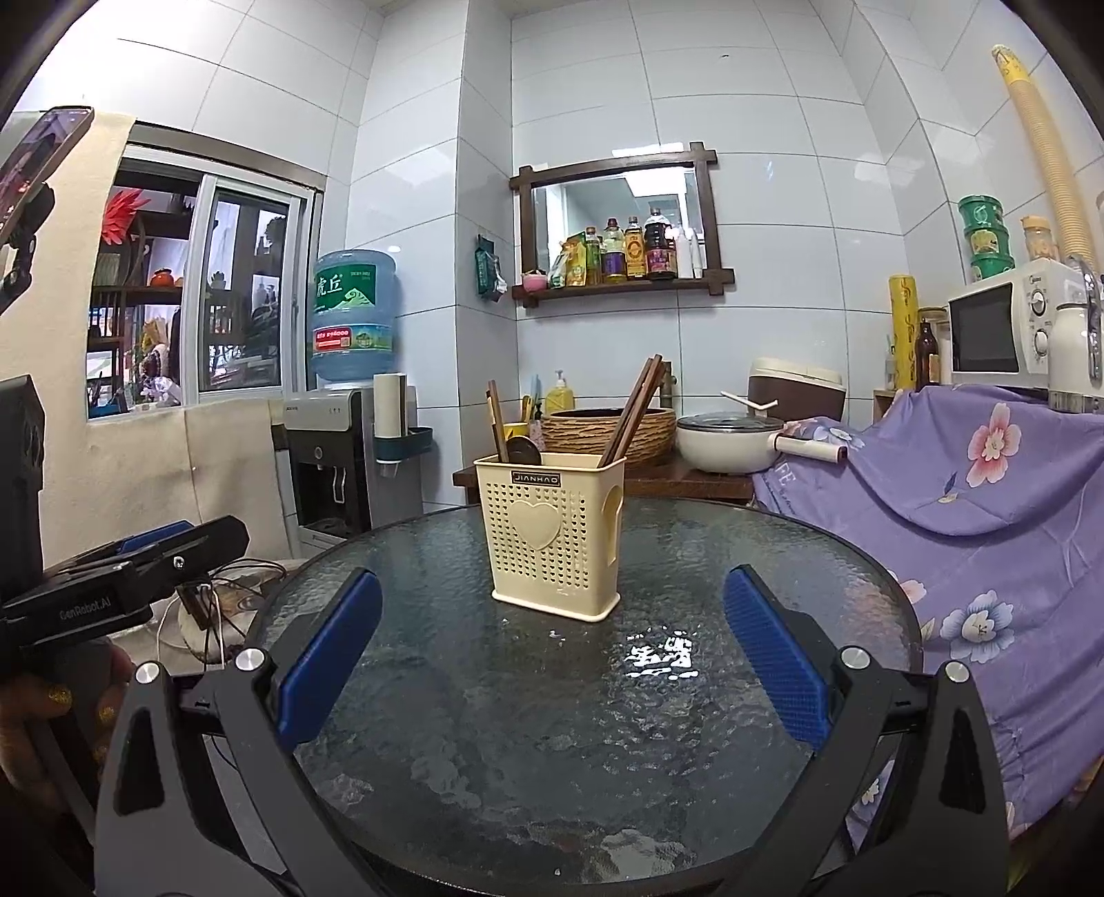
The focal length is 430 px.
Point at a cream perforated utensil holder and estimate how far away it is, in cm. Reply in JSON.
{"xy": [552, 531], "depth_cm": 39.5}
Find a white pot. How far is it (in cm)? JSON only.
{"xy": [727, 438], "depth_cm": 91.2}
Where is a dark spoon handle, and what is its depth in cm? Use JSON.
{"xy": [524, 449], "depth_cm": 45.6}
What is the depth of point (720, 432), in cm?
92.0
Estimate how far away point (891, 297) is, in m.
0.937
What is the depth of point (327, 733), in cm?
22.2
